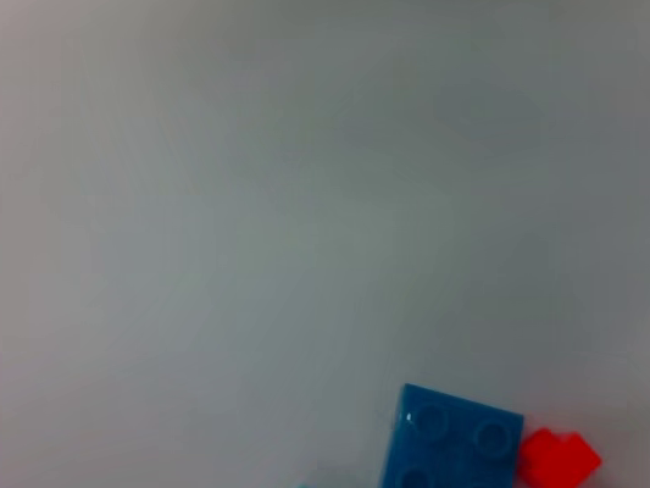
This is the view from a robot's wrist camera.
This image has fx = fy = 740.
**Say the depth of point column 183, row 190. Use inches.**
8.4 in

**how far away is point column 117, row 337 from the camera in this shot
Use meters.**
0.200 m

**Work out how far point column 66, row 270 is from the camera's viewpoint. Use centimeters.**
20.5 cm

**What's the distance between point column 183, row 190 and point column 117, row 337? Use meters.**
0.045 m

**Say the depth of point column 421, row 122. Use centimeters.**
22.0 cm

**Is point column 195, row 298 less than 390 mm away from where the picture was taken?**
yes

